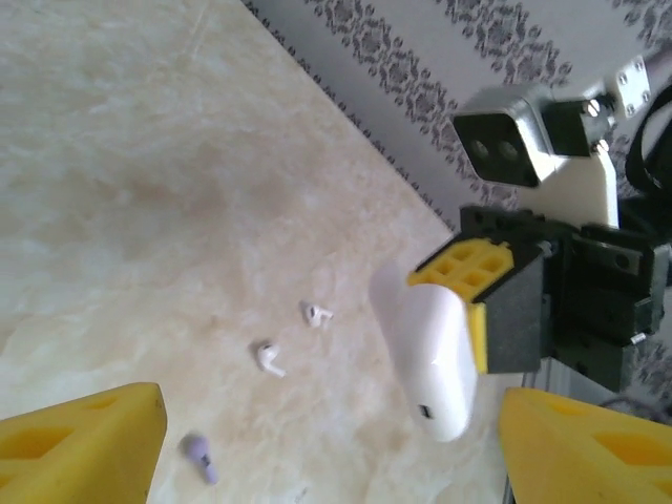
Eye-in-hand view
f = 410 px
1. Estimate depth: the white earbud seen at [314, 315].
Approx. 395mm
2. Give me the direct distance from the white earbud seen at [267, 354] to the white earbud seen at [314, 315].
Approx. 66mm
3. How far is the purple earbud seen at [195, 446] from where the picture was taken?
Approx. 287mm
